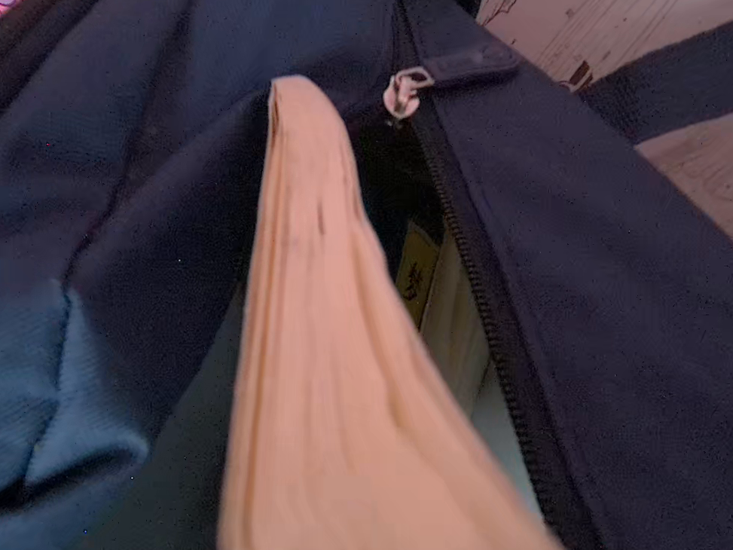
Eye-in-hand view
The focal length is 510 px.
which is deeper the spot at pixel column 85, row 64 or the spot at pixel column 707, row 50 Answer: the spot at pixel column 707, row 50
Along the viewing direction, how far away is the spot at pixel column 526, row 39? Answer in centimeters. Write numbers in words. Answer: twenty-five centimetres
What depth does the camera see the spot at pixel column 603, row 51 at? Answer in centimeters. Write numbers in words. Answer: twenty-two centimetres
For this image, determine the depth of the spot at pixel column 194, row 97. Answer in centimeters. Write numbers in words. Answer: twelve centimetres
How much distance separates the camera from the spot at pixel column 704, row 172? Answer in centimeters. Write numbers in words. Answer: twenty centimetres
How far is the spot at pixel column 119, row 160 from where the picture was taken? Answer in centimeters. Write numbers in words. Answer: ten centimetres
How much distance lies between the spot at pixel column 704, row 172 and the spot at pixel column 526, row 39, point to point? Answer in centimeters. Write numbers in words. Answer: ten centimetres
